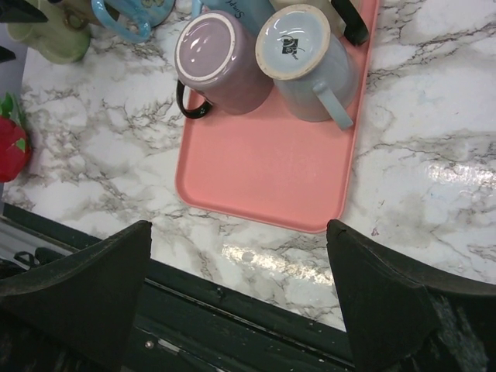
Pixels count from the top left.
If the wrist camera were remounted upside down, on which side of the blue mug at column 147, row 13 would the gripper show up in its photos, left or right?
left
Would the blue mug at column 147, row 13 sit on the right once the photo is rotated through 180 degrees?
yes
